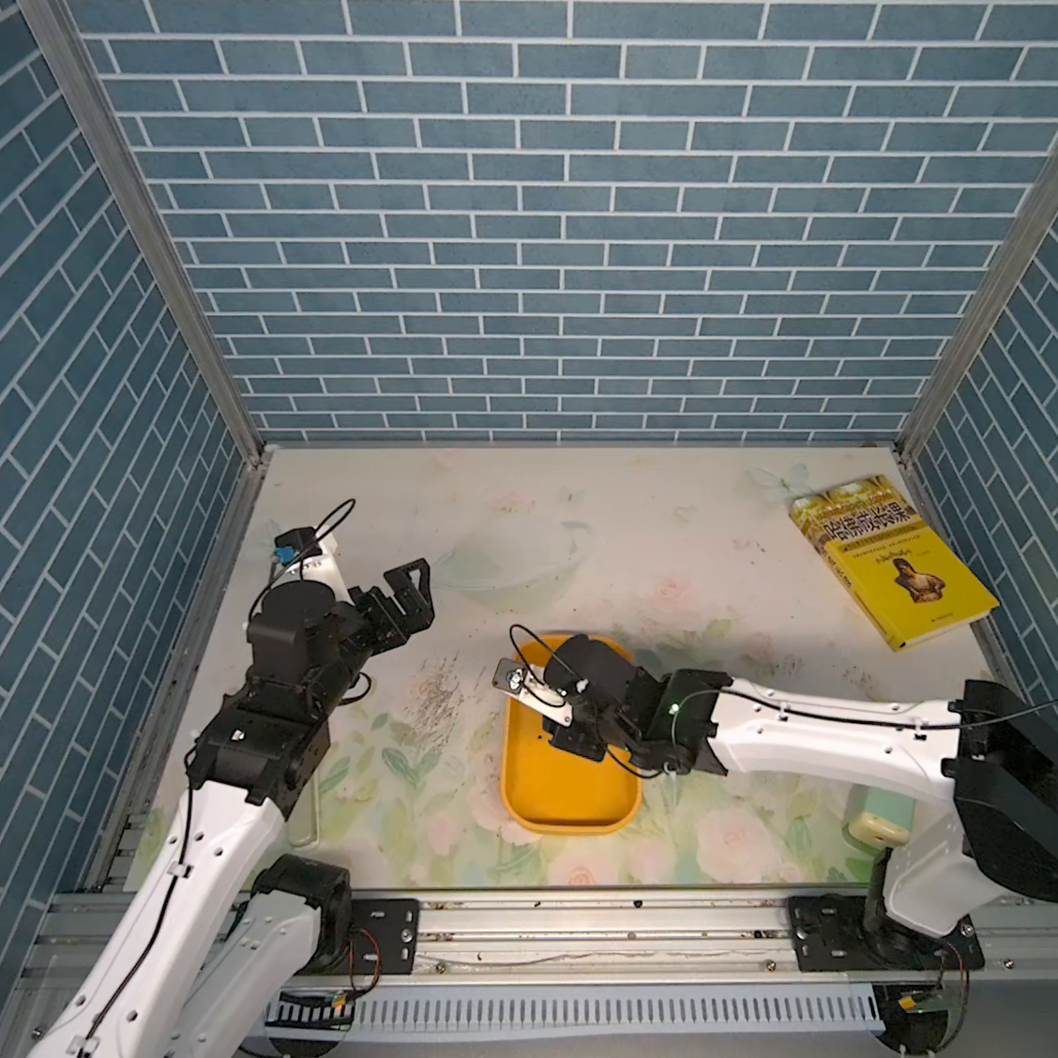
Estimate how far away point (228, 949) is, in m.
0.57
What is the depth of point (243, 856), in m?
0.48
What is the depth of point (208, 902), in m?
0.46
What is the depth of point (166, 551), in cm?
100.1
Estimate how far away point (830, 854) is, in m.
0.82
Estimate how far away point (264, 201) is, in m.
0.93
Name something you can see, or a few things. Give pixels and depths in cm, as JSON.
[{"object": "yellow book", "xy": [916, 589], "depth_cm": 100.8}]
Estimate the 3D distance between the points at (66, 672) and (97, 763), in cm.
13.6
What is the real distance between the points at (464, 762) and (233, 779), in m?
0.41
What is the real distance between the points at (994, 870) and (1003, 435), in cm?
75.7
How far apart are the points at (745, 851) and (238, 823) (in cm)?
58.7
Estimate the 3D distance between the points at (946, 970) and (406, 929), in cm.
57.5
